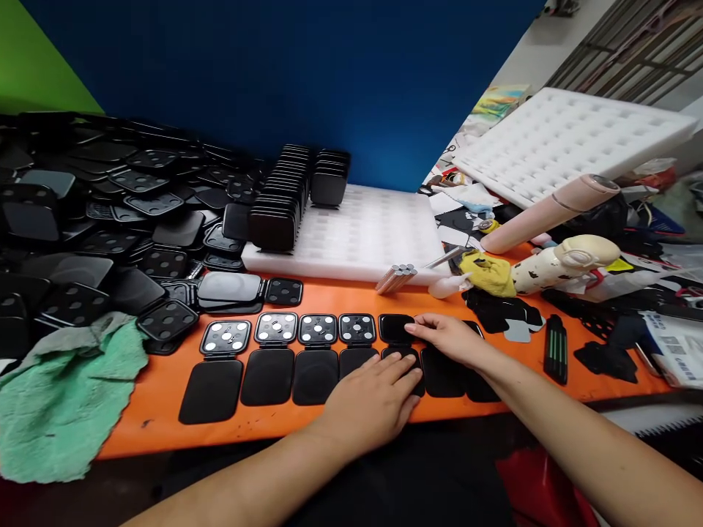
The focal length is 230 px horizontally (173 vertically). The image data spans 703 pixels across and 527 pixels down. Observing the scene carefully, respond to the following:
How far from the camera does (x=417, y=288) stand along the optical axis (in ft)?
1.458

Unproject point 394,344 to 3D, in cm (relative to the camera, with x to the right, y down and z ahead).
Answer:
(6.7, 16.6, 36.1)

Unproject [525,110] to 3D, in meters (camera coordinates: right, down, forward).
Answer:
(0.444, -0.518, 0.582)

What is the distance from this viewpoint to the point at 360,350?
347 millimetres

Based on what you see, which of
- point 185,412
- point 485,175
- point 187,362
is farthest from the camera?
point 485,175

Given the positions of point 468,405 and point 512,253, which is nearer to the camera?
point 468,405

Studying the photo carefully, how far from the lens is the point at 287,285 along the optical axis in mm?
388

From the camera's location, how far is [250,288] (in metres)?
0.357

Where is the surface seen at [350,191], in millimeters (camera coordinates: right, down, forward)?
(-1, -205, 496)

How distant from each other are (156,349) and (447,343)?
38.8 cm

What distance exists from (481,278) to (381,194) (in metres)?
0.309

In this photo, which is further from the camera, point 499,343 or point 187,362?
point 499,343

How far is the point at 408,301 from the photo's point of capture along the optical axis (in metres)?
0.416

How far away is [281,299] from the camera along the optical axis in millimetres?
373

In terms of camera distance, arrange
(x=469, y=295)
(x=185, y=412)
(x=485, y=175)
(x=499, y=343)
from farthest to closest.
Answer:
(x=485, y=175)
(x=469, y=295)
(x=499, y=343)
(x=185, y=412)

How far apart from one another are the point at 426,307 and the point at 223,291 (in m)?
0.333

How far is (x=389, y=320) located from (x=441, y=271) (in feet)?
0.465

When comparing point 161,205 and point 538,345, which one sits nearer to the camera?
point 161,205

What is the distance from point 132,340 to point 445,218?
0.650 meters

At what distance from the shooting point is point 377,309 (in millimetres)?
395

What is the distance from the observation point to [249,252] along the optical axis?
355mm

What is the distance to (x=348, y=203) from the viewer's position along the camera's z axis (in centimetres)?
47.3

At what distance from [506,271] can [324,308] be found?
363 millimetres
